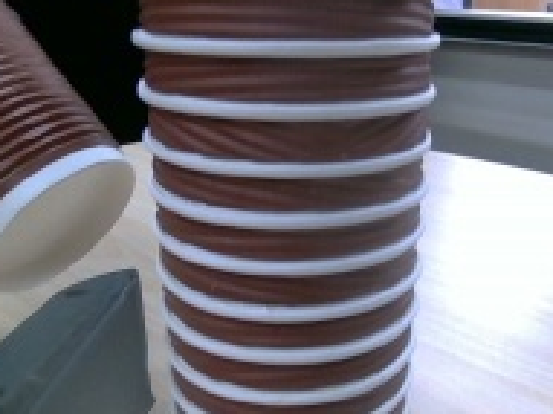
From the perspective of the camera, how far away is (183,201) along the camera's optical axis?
17.4cm

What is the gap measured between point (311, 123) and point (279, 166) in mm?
13

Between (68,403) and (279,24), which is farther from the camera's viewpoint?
(279,24)

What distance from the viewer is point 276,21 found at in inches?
5.97

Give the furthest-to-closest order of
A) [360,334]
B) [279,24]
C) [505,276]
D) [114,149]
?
[505,276] > [114,149] > [360,334] > [279,24]

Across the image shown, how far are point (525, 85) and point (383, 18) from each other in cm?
149.7

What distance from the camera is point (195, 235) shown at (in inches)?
6.93

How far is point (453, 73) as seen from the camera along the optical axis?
5.402 ft

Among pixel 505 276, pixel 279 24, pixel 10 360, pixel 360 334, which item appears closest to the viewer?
pixel 10 360

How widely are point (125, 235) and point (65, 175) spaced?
204 mm

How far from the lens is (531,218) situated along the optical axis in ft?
1.361

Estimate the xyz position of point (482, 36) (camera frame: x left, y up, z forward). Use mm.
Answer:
(-502, 414, 1526)

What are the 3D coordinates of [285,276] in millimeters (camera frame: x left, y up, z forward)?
(-3, -19, 170)

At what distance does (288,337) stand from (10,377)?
0.370ft

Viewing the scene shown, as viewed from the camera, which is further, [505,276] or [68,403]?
[505,276]

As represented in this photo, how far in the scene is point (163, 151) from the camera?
0.176 metres

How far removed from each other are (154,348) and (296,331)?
0.109 m

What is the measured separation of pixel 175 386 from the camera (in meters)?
0.206

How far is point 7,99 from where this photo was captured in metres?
0.196

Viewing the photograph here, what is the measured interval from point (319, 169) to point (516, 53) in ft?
4.955

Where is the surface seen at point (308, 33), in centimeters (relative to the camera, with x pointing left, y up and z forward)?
(-0.8, 4.1, 15.2)

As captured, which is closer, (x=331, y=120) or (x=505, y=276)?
(x=331, y=120)

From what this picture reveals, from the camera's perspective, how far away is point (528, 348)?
10.15 inches
